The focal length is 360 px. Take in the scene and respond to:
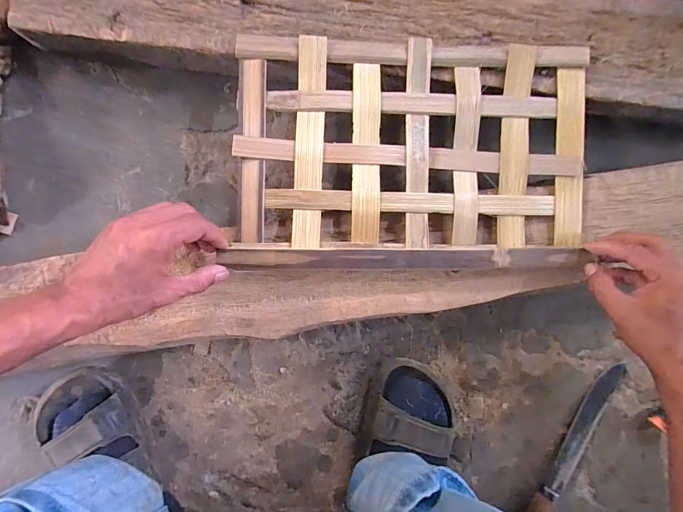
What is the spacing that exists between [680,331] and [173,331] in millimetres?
462

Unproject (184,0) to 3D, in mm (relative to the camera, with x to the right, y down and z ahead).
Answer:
(-155, -252, 354)

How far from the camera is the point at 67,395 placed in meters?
0.39

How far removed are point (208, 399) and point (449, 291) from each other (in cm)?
31.5

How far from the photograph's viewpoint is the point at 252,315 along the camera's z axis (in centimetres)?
37.5

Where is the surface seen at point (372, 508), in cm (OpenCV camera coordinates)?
(2.7, 22.2, 31.6)

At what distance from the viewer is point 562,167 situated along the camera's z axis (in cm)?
37.5

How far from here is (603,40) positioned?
38.1cm

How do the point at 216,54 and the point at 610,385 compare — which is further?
the point at 610,385

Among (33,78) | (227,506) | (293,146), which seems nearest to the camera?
(293,146)

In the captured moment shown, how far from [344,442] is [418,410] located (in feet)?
0.36

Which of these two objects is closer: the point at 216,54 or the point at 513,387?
the point at 216,54

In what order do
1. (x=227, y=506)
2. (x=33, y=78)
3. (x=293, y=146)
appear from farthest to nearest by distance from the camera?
(x=227, y=506) → (x=33, y=78) → (x=293, y=146)

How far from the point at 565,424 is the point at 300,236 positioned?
1.368 feet

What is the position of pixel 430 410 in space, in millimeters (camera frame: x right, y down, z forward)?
(101, 175, 407)

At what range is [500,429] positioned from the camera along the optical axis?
459 mm

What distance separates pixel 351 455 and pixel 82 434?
0.989 ft

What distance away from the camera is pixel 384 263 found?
353 millimetres

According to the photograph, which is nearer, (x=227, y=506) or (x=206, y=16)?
(x=206, y=16)

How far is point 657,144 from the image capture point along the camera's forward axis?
1.440 ft

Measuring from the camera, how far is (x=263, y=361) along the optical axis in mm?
439

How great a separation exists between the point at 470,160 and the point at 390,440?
312 mm

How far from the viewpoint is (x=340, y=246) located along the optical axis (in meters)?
0.36
